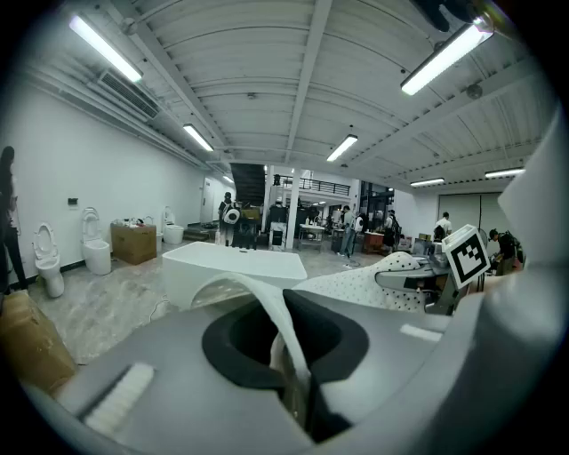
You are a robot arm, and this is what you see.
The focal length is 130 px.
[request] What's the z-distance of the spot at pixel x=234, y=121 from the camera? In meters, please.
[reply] Along the camera's viewing axis, the spot at pixel x=234, y=121 is 2.384 meters out.
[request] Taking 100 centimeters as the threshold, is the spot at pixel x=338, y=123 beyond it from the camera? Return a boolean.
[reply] True
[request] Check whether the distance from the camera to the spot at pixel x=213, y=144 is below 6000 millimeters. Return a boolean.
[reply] True
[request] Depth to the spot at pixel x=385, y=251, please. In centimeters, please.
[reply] The spot at pixel x=385, y=251 lies at roughly 459.0 centimeters from the camera.
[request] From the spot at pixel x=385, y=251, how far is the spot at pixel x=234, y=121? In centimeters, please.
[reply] The direct distance between the spot at pixel x=385, y=251 and the spot at pixel x=234, y=121 works out to 658.1 centimeters.
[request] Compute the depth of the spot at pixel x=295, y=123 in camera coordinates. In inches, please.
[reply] The z-distance from the camera to the spot at pixel x=295, y=123 is 83.5 inches.
